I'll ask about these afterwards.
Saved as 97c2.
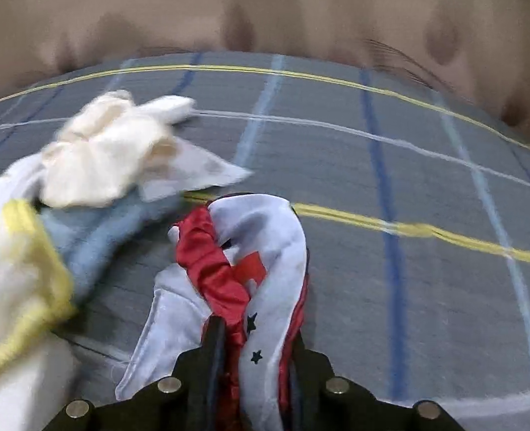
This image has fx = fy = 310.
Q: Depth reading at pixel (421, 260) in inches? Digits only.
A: 6.5
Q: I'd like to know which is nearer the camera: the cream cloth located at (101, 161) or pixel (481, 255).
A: cream cloth located at (101, 161)
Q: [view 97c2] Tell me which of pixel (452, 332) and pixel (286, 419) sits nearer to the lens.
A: pixel (286, 419)
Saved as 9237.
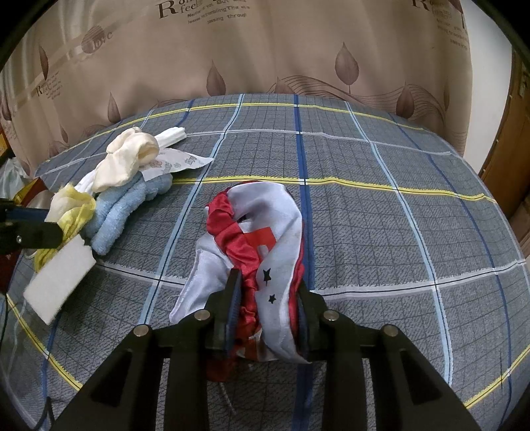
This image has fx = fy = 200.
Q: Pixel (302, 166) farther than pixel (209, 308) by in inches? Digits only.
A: 4.9
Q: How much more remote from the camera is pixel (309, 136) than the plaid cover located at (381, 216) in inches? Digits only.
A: 3.7
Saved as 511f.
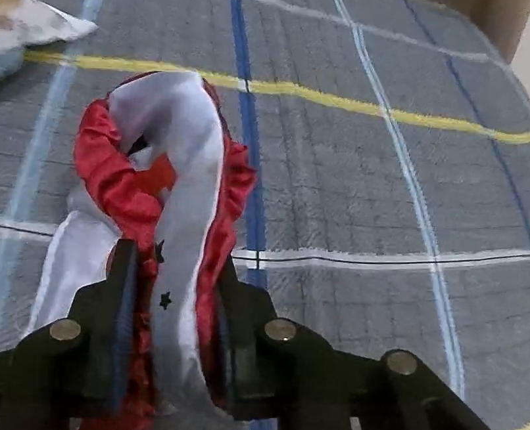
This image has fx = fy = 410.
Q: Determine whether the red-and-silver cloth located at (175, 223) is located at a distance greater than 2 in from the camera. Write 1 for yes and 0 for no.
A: 1
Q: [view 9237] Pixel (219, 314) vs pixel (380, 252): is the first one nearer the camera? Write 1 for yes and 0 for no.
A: 1
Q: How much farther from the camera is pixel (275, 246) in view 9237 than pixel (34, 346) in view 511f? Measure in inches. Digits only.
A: 1.4
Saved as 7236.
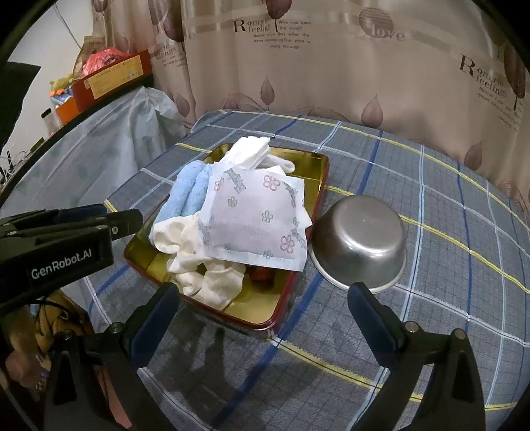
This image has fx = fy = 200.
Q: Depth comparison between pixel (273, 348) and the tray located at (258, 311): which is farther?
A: tray located at (258, 311)
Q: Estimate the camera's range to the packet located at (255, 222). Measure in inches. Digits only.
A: 6.2
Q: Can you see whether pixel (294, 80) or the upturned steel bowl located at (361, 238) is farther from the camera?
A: pixel (294, 80)
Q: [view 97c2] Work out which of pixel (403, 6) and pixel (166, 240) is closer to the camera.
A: pixel (166, 240)
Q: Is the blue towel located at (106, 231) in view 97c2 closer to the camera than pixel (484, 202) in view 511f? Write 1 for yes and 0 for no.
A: 1
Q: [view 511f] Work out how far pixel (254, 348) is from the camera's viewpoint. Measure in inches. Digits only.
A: 3.2
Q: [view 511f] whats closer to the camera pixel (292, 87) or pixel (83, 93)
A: pixel (83, 93)
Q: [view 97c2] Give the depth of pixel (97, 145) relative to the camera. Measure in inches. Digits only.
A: 5.1
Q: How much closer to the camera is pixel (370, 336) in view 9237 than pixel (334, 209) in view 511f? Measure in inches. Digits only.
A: 5.5
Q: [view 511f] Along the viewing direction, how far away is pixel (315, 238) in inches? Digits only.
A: 7.6
